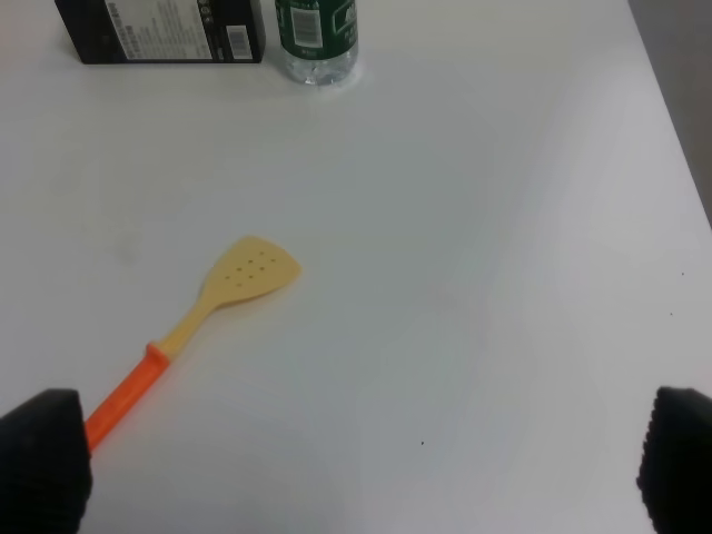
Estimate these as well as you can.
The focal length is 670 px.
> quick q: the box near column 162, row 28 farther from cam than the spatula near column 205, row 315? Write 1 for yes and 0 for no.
1
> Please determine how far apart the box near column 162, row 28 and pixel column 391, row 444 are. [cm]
37.0
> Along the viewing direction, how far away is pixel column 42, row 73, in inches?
22.4
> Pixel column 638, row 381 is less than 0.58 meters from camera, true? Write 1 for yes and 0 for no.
1
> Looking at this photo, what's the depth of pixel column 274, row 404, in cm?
39.0
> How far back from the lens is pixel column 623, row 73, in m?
0.539
